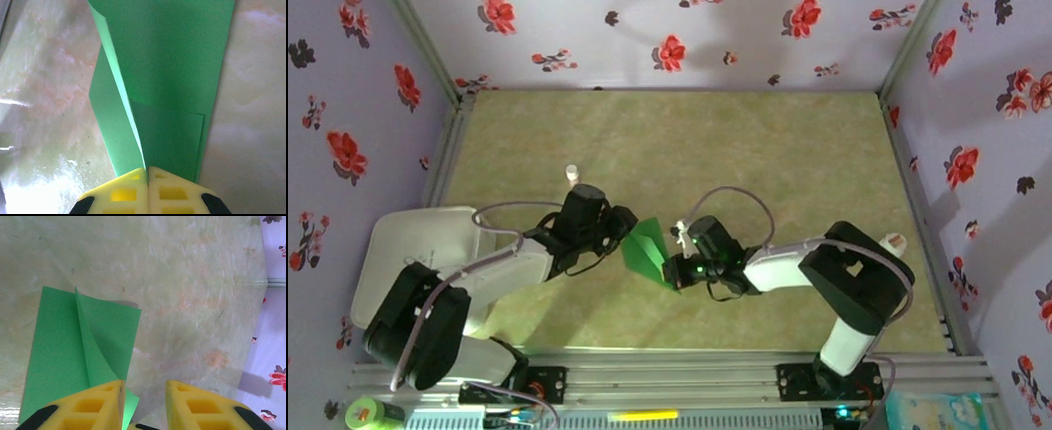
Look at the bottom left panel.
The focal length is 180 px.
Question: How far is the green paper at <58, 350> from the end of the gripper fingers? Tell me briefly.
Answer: The fingertips are 80 millimetres from the green paper at <58, 350>.

